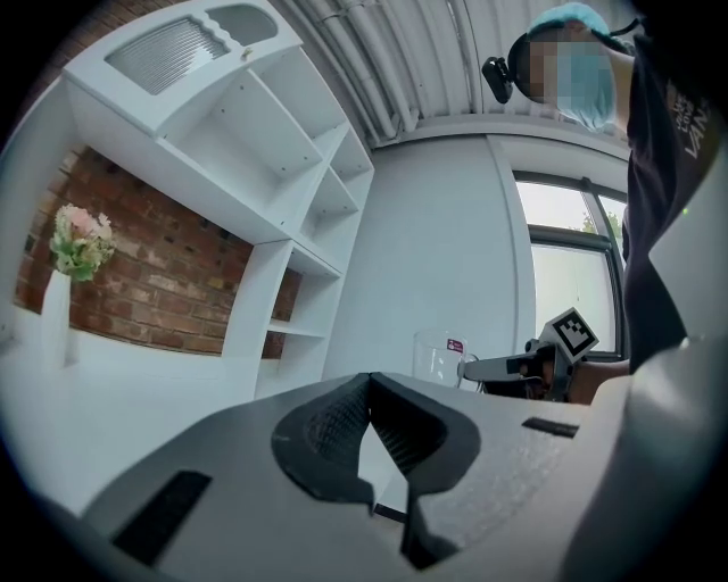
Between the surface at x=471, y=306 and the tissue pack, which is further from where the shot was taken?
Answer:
tissue pack not visible
